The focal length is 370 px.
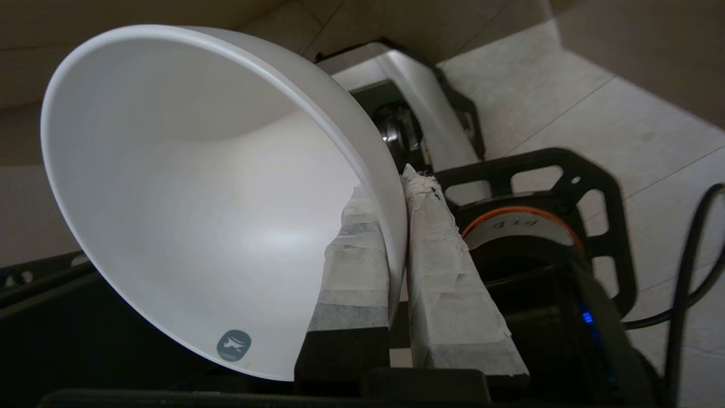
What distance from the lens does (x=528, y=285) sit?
0.599 feet

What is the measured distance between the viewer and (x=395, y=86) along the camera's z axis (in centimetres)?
87.7

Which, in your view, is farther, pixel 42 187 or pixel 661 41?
pixel 42 187

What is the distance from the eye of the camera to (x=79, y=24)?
540 millimetres

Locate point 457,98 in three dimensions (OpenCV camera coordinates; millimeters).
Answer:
(226, -259, 885)

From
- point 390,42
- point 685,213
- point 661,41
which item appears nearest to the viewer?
point 661,41

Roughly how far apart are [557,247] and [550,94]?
0.955 meters

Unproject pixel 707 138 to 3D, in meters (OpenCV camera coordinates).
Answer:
(0.932, -0.180, 0.977)

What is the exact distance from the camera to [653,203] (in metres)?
1.086

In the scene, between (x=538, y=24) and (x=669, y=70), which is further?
(x=538, y=24)

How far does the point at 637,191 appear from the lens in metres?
1.081

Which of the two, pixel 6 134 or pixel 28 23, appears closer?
pixel 28 23

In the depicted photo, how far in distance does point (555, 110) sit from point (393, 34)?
1.679 ft

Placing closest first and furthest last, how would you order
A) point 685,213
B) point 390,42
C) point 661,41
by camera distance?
point 661,41, point 390,42, point 685,213

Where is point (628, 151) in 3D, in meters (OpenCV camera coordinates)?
(0.758, -0.154, 1.035)

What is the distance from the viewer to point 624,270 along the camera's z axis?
0.962 ft

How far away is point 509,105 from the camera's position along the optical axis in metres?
1.055

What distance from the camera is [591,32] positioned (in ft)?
1.978

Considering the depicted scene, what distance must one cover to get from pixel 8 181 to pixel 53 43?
1.803 ft

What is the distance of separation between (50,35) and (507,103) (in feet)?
3.369

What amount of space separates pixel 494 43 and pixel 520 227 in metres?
0.915

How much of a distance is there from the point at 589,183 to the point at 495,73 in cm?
84.9

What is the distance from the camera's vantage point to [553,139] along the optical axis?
1.067 meters
